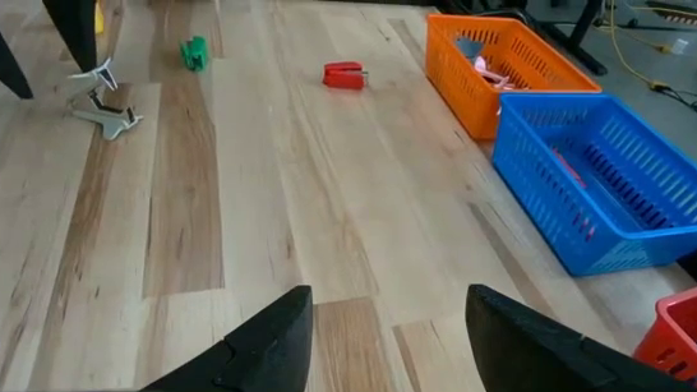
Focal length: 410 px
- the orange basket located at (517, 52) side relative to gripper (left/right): Right
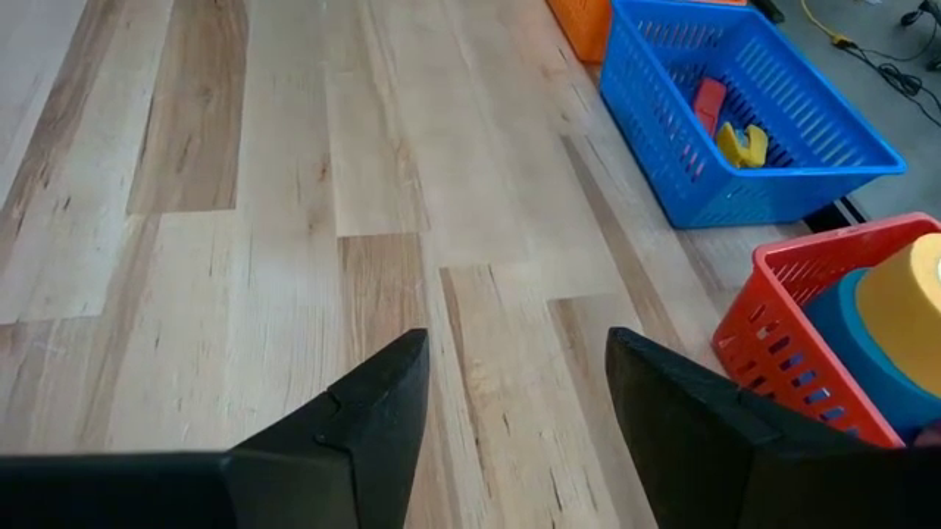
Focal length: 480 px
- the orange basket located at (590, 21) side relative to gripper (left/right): Right
